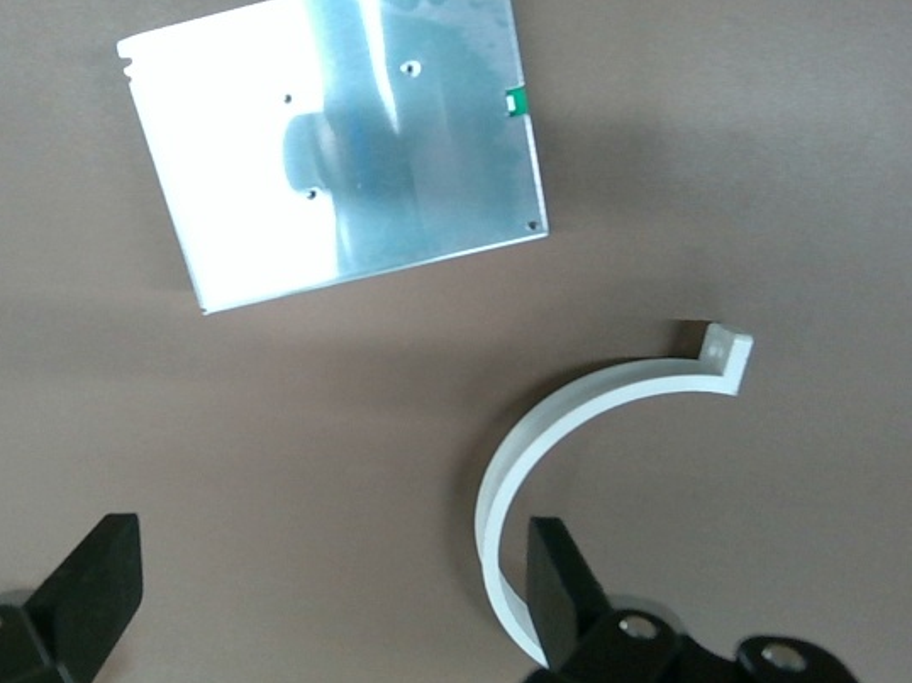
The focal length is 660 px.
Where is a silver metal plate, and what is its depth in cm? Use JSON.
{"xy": [336, 144], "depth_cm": 22.6}
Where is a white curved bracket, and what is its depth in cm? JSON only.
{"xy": [548, 424], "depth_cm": 27.5}
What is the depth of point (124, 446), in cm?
30.1
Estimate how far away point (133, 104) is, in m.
0.259
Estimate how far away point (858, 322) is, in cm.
28.5
